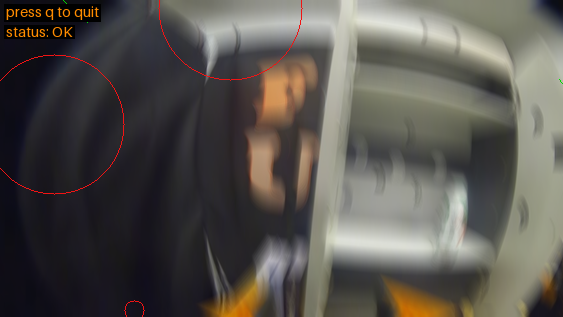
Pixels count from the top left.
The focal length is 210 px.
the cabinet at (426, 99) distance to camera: 44 cm.
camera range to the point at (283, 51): 95 cm.
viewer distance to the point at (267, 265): 47 cm.
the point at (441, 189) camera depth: 57 cm.
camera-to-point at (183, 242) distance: 80 cm.
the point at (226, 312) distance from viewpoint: 9 cm.
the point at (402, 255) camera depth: 35 cm.
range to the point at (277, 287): 43 cm.
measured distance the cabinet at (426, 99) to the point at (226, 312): 62 cm.
